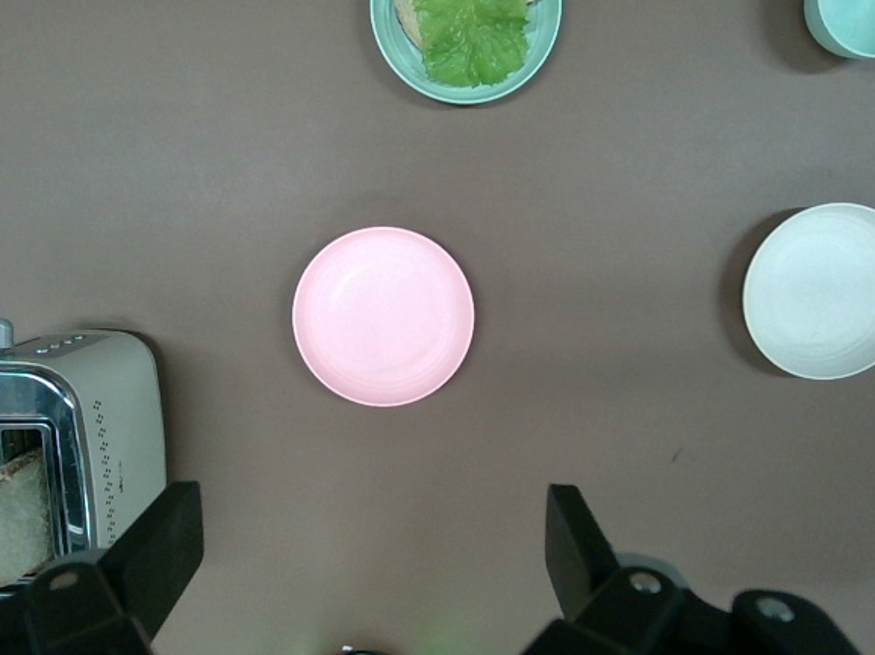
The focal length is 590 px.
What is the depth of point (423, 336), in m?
0.664
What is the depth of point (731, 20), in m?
0.638
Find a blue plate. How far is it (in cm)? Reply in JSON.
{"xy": [542, 11], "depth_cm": 62.4}
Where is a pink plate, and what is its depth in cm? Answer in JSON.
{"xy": [383, 300], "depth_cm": 66.1}
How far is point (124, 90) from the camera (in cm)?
63.8
